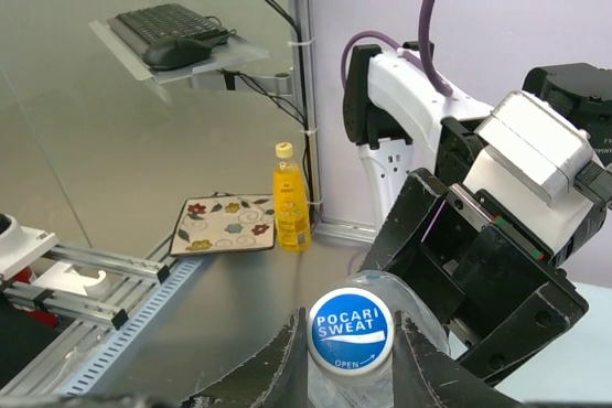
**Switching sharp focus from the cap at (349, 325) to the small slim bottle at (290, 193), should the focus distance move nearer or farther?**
Farther.

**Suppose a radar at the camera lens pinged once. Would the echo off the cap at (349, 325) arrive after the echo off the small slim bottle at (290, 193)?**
No.

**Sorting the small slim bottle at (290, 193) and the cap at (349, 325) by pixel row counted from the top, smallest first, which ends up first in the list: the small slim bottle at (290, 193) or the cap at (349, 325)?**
The small slim bottle.

